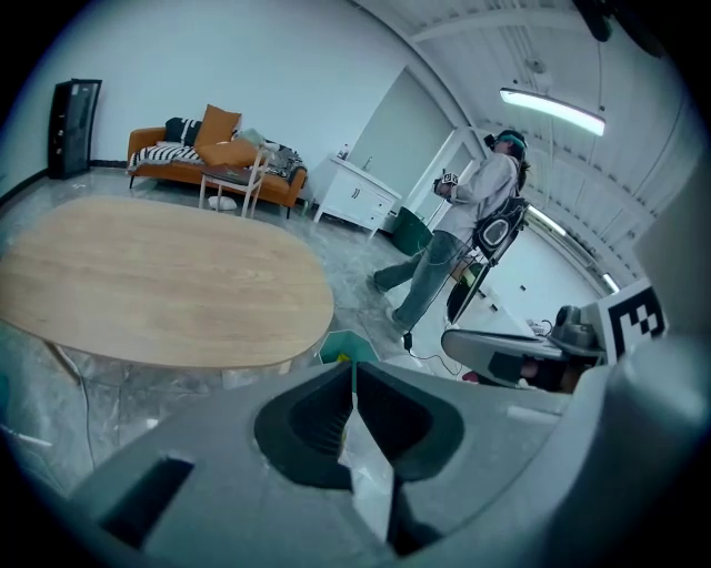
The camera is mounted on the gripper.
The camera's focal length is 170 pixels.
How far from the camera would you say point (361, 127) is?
1.766 m.
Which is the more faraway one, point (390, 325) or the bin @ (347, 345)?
Point (390, 325).
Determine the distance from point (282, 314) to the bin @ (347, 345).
0.402 m.
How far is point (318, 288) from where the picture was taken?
0.443 m.
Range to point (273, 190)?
1.377 m.
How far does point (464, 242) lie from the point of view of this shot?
0.881 m.
